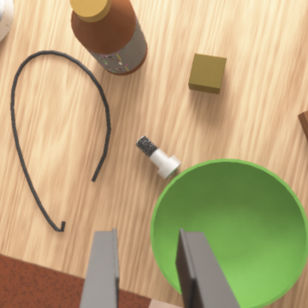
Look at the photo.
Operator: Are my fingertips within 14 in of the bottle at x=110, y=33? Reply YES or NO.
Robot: YES
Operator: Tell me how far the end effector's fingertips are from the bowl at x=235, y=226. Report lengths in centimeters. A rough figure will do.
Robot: about 37 cm
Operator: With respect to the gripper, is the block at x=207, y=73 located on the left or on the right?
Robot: right
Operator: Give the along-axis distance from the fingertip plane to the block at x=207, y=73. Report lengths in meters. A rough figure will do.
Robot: about 0.34 m
